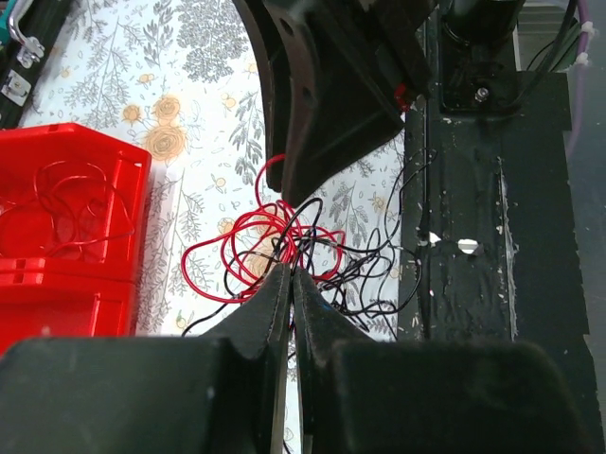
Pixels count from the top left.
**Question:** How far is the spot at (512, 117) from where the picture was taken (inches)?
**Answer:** 13.4

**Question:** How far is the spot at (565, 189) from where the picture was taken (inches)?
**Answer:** 12.4

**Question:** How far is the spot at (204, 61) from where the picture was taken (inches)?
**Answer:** 15.7

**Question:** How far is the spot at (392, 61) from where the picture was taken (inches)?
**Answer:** 6.6

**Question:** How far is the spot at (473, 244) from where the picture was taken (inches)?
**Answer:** 12.3

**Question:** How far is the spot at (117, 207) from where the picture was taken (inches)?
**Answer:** 12.1

